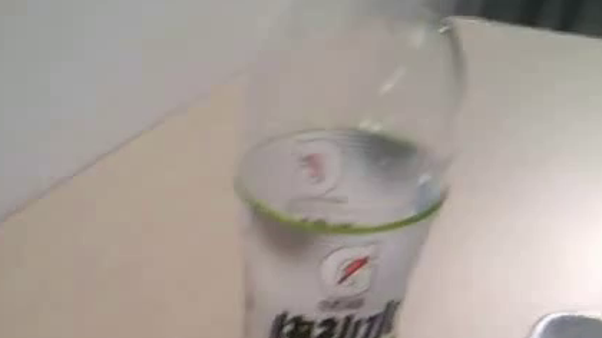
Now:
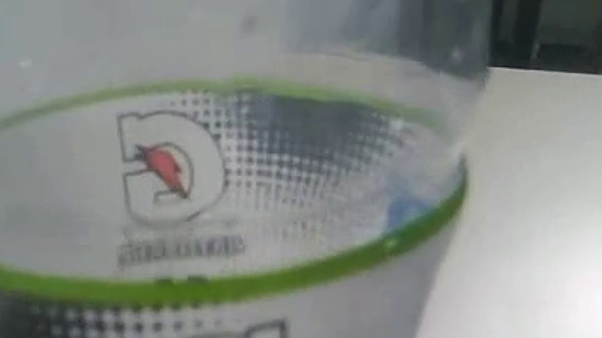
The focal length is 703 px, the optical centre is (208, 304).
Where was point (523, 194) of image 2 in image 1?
[524, 156]
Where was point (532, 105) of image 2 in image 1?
[549, 74]
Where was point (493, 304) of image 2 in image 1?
[485, 239]
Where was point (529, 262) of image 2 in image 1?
[516, 211]
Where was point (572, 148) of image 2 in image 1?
[572, 117]
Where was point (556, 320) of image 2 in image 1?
[526, 252]
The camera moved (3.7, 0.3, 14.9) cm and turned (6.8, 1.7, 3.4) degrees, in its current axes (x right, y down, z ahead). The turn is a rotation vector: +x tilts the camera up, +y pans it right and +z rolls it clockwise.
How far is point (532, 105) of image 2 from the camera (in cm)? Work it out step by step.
Same point in image 1: (549, 74)
Lens distortion: small
Corrected for the turn = (549, 74) rotated by (-6.8, -1.7, -3.4) degrees = (502, 148)
Shift in y = 148 - 105 = 43 px
Pixels from centre = 148 - 304 = -156 px
Depth = (focal length × move down - pixels from centre × move ahead) / shift = (703 × 0.3 - (-156) × 14.9) / 43 = (210.9 - (-2324.4)) / 43 = 2535.3 / 43 = 59.0 cm
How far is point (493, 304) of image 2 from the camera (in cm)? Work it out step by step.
Same point in image 1: (485, 239)
Lens distortion: small
Corrected for the turn = (485, 239) rotated by (-6.8, -1.7, -3.4) degrees = (458, 307)
Shift in x = 458 - 493 = -35 px
Pixels from centre = 458 - 208 = 250 px
Depth = (focal length × move right - pixels from centre × move ahead) / shift = (703 × 3.7 - 250 × 14.9) / (-35) = (2601.1 - 3725) / (-35) = -1123.9 / (-35) = 32.1 cm
